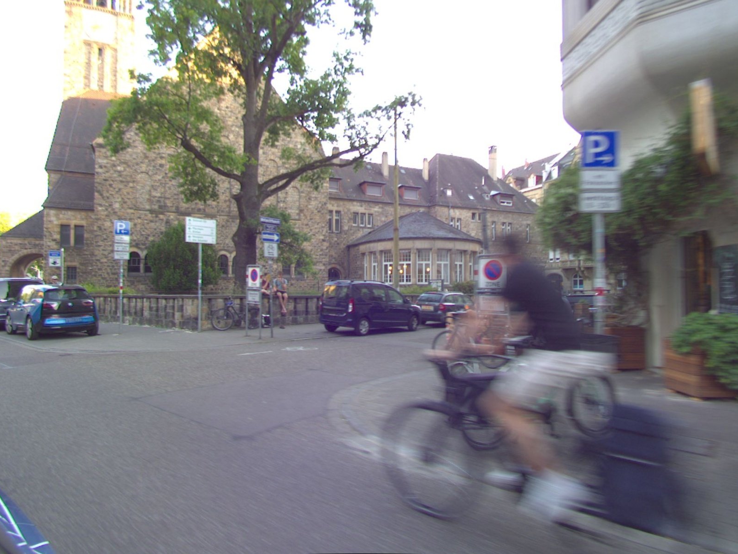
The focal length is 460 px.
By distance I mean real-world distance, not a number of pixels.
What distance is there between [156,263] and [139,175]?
249 inches

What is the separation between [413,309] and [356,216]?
24670mm

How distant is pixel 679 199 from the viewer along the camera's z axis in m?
6.05

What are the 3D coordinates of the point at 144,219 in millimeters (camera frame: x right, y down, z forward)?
(-15337, -3809, 31262)

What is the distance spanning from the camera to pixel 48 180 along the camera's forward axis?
36474 mm

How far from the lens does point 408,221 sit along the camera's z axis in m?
36.8

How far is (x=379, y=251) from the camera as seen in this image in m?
35.1

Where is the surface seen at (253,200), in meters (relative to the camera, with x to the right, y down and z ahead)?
(-5.12, -3.28, 20.33)

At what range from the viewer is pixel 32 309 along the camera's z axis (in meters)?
13.0

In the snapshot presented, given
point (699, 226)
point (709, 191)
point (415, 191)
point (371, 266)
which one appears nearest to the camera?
point (709, 191)

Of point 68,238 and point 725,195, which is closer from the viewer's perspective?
point 725,195

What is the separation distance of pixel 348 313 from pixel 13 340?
33.1ft

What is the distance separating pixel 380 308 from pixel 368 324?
0.82 metres

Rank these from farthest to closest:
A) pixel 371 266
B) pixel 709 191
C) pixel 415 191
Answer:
pixel 415 191, pixel 371 266, pixel 709 191

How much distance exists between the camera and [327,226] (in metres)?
36.8

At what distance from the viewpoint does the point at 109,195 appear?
99.7ft

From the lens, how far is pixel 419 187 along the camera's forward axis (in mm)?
46272

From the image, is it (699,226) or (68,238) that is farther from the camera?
(68,238)

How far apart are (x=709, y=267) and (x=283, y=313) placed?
1272 centimetres

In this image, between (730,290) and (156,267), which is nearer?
(730,290)

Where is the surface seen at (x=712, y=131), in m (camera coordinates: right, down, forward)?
(3.65, -1.50, 4.91)

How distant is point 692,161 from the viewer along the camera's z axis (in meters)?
5.97

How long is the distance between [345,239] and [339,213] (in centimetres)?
225
